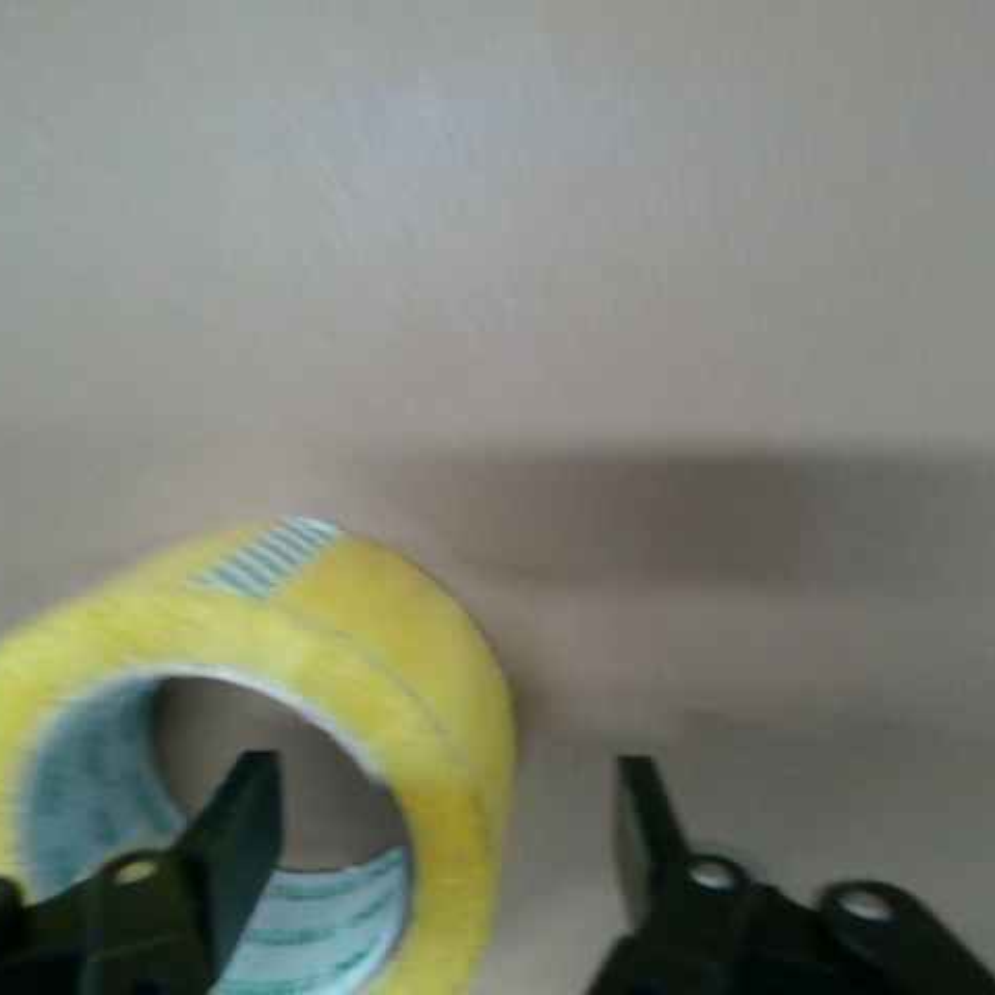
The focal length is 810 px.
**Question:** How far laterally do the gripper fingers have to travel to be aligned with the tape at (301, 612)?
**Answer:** Left 2.6 centimetres

